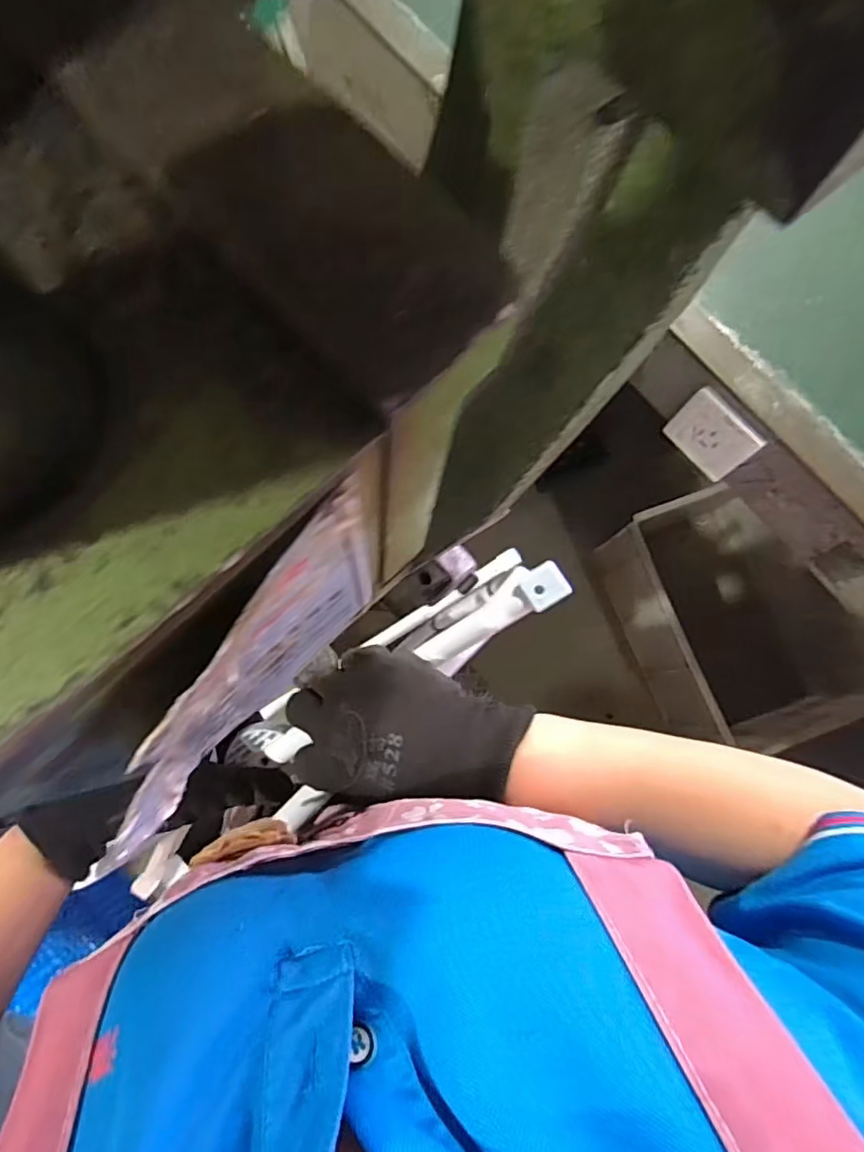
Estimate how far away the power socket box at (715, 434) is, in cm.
64.9
